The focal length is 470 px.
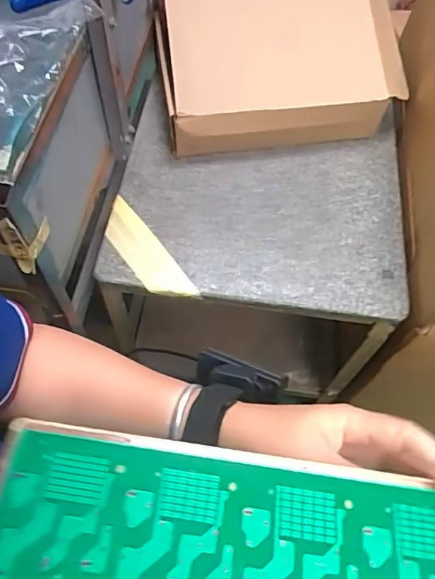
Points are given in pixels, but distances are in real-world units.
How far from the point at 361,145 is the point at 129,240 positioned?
390mm

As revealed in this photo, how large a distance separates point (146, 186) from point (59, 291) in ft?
0.749

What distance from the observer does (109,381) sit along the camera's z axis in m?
0.359

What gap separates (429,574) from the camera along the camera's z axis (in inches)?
9.50

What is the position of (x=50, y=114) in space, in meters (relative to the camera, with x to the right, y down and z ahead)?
(-0.162, -0.170, 0.449)

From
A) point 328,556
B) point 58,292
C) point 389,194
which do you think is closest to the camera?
point 328,556

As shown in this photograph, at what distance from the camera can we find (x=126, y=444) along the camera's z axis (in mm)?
268

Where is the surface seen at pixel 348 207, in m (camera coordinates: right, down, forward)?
(0.184, -0.117, 0.679)

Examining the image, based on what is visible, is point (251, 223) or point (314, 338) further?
point (314, 338)

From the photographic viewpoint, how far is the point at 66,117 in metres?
0.530

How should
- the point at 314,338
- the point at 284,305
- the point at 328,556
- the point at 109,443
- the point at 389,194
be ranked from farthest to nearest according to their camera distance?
1. the point at 314,338
2. the point at 389,194
3. the point at 284,305
4. the point at 109,443
5. the point at 328,556

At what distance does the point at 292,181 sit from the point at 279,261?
0.144 m

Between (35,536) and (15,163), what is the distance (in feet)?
1.000

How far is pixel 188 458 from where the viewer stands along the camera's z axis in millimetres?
263

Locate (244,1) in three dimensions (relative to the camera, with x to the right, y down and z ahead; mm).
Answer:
(42, -466, 761)

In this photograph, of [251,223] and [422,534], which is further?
[251,223]

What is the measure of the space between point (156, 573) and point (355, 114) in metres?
0.637

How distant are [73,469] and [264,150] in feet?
1.917

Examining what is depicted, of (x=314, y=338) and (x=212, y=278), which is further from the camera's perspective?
(x=314, y=338)

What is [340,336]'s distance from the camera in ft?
2.721

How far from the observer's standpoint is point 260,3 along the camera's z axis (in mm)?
757

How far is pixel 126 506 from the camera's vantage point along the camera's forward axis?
24.8 cm

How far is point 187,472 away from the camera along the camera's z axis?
259mm
